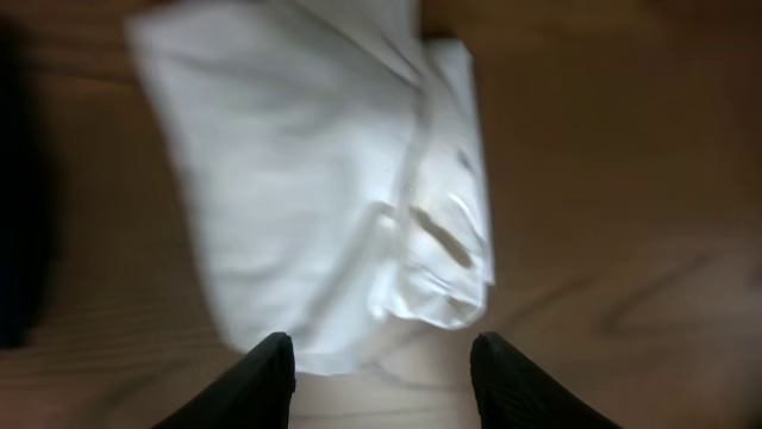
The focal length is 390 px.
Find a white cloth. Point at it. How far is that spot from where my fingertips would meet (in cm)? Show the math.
Where the fingertips would meet: pixel (379, 352), depth ≈ 9.5 cm
White cloth: pixel (316, 109), depth ≈ 23.7 cm
Forward = object depth - fingertip depth = 23.7 - 9.5 = 14.2 cm
Right of the fingertips ≈ -4.0 cm
Down from the fingertips ≈ -9.9 cm
Distance = sqrt(forward^2 + right^2 + down^2) = sqrt(14.2^2 + (-4.0)^2 + (-9.9)^2) = 17.8 cm
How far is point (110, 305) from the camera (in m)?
0.256
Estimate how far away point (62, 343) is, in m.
0.256
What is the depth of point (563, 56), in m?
0.272
